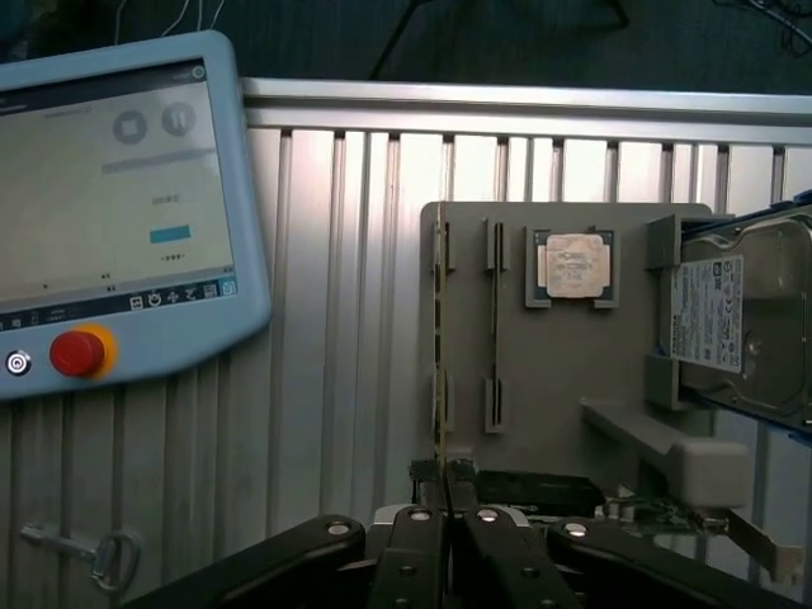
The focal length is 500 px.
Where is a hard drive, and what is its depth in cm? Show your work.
Pixel: (742, 275)
Opposite edges: (740, 218), (740, 410)
Apparent span = 410 - 218 = 192 px
True span: about 10.3 cm
Depth = focal length * true span / apparent span = 500 * 10.3 / 192 = 26.8 cm
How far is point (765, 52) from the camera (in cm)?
116.3
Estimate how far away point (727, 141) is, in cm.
35.9
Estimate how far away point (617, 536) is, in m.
0.096
